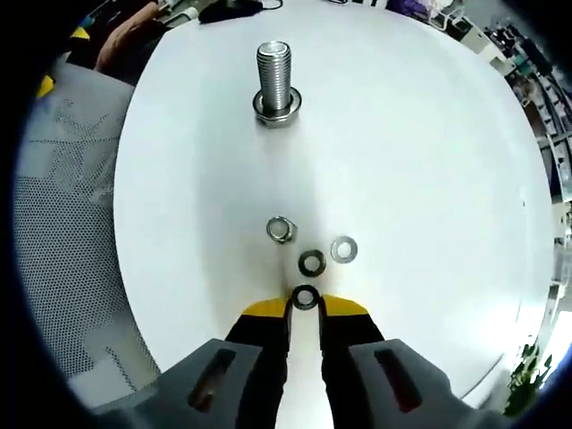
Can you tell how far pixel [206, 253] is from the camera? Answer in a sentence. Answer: Seen from the camera, pixel [206, 253] lies at a depth of 129 millimeters.
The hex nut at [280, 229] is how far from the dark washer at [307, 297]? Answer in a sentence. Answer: The hex nut at [280, 229] lies at a distance from the dark washer at [307, 297] of about 53 millimeters.
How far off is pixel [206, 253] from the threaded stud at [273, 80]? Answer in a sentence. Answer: The straight-line distance between the threaded stud at [273, 80] and pixel [206, 253] is 128 millimeters.
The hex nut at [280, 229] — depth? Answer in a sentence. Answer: The hex nut at [280, 229] is at a depth of 133 millimeters.
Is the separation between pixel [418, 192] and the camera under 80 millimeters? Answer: No
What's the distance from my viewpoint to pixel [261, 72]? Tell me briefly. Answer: The range from the camera to pixel [261, 72] is 85 millimeters.
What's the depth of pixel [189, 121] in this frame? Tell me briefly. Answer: The z-distance from the camera to pixel [189, 121] is 140 millimeters.
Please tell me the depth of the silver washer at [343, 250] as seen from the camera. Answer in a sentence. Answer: The estimated depth of the silver washer at [343, 250] from the camera is 133 millimeters.
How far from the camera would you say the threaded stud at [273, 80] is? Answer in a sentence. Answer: In this image, the depth of the threaded stud at [273, 80] is roughly 91 millimeters.
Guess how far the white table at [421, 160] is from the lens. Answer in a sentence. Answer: The white table at [421, 160] appears at a camera distance of 145 millimeters.
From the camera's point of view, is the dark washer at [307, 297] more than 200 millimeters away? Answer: No
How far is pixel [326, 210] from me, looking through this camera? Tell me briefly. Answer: The z-distance from the camera to pixel [326, 210] is 136 millimeters.
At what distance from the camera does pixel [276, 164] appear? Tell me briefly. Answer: The camera sees pixel [276, 164] at a depth of 138 millimeters.
